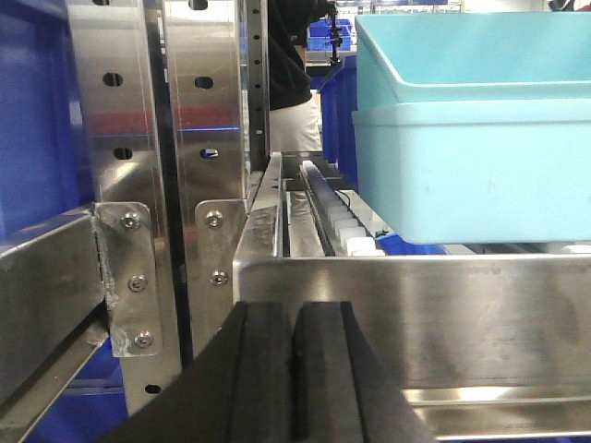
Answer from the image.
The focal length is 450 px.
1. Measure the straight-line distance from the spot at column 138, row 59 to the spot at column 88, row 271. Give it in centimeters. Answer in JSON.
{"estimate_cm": 14.8}
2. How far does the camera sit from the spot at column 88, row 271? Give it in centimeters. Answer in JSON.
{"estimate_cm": 31.8}
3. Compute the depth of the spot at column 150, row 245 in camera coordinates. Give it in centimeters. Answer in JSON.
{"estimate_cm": 33.1}
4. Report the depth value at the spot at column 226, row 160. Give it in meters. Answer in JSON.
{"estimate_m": 0.321}
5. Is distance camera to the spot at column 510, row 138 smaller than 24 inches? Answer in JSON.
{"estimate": true}
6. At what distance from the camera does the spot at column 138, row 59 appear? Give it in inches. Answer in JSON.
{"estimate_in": 11.7}
